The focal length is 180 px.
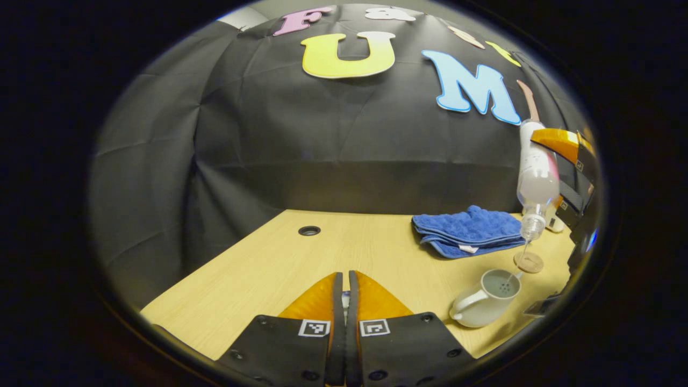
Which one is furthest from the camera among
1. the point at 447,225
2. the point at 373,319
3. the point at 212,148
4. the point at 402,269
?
the point at 212,148

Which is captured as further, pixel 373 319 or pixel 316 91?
pixel 316 91

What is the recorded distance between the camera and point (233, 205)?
574 millimetres

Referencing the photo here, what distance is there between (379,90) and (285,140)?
341 millimetres

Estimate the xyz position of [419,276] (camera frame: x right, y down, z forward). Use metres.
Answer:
(0.130, 0.156, 0.250)

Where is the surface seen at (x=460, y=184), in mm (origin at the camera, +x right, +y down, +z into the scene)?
(363, -46, 451)

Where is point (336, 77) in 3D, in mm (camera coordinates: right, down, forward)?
(-24, -421, 407)

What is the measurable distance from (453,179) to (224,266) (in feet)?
2.113

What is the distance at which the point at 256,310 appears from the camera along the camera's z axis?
0.166 metres

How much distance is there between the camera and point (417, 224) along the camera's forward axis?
0.384m

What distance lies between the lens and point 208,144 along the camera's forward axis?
490mm

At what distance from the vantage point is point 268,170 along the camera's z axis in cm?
53.3

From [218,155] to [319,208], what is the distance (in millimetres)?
461

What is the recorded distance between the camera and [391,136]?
1.484 ft

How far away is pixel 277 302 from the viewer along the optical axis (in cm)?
19.2

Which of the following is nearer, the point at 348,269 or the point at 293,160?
the point at 348,269

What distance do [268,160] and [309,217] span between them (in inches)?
9.99

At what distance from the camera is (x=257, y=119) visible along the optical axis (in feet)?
1.531

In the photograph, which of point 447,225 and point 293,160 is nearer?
point 447,225

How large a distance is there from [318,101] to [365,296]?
0.543 m

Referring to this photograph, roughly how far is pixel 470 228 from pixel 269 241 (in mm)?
501

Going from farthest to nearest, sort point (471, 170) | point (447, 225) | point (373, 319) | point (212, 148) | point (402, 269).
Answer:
point (212, 148) > point (471, 170) > point (447, 225) > point (402, 269) > point (373, 319)

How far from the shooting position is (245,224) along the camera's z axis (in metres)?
0.599
